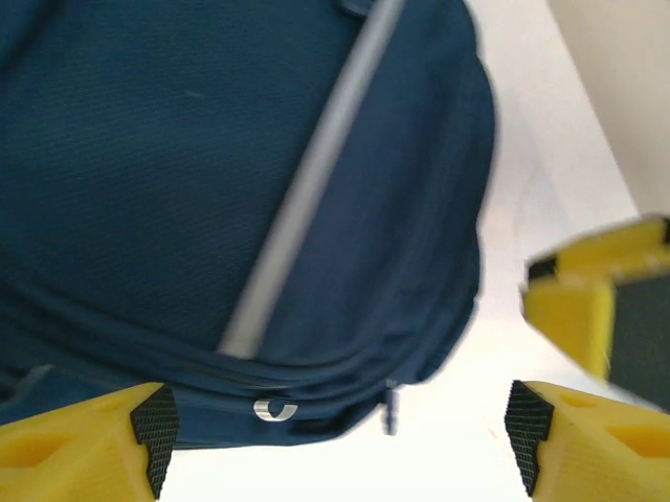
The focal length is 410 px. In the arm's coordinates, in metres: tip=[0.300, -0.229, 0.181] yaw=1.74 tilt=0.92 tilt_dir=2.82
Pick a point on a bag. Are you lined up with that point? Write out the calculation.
Bag: pixel (243, 185)
Spot straight below the gripper: (232, 399)
Offset right in the picture ≈ -0.011 m, after correcting for the viewing angle (in raw pixels, the point is right of the landing spot)
Offset up in the picture ≈ 0.076 m
Picture right, in the arm's axes = (cos(yaw), sin(yaw)) = (cos(1.74), sin(1.74)) = (-0.168, 0.986)
Picture up, in the arm's axes = (-sin(yaw), cos(yaw)) = (-0.986, -0.168)
Move = offset right × picture right + offset up × picture up = -0.011 × (-0.168, 0.986) + 0.076 × (-0.986, -0.168) = (-0.073, -0.024) m
Goal = tip + move = (0.300, -0.229) + (-0.073, -0.024) = (0.227, -0.253) m
Distance to move = √((-0.073)² + (-0.024)²) = 0.077 m
Lined up (within 0.02 m)? 0.077 ≥ 0.02, so no
